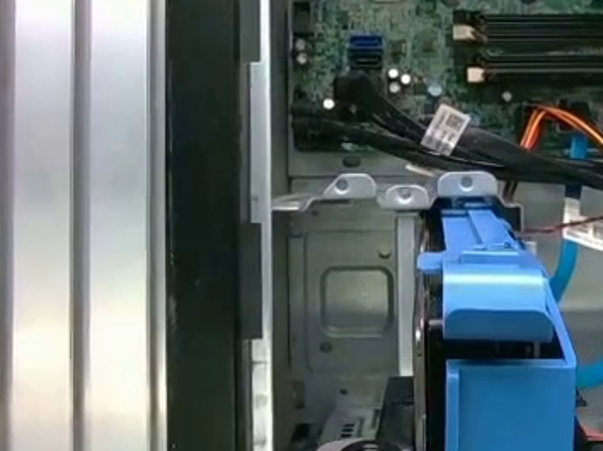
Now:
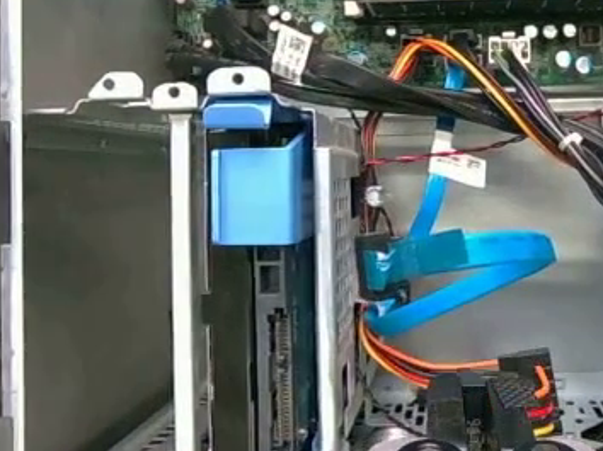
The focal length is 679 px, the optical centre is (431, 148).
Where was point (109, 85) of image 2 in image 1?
[343, 186]
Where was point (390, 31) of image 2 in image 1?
[506, 95]
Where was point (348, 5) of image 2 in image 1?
[471, 73]
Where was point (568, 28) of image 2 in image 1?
out of view
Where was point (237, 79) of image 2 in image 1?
[463, 179]
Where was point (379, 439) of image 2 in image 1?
out of view
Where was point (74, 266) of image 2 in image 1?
hidden
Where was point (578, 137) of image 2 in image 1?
out of view
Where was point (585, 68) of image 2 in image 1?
out of view
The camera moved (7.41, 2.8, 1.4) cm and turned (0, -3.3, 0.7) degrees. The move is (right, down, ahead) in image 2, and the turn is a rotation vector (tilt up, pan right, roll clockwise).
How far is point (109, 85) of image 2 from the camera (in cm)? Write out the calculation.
Match in image 1: (343, 186)
Lens distortion: small
With the camera's turn undone = (343, 186) rotated by (0, 3.3, -0.7) degrees = (383, 187)
Shift in x = 383 - 109 = 274 px
Pixels from centre = 383 - 431 = -48 px
Depth = (focal length * move right - pixels from centre * move ahead) / shift = (679 * 7.41 - (-48) * 1.4) / 274 = (5031.39 - (-67.2)) / 274 = 5098.59 / 274 = 18.6 cm
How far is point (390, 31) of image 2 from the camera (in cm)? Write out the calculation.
Match in image 1: (506, 95)
Lens distortion: small
With the camera's turn undone = (506, 95) rotated by (0, 3.3, -0.7) degrees = (545, 93)
Shift in x = 545 - 390 = 155 px
Pixels from centre = 545 - 431 = 114 px
Depth = (focal length * move right - pixels from centre * move ahead) / shift = (679 * 7.41 - 114 * 1.4) / 155 = (5031.39 - 159.6) / 155 = 4871.79 / 155 = 31.4 cm
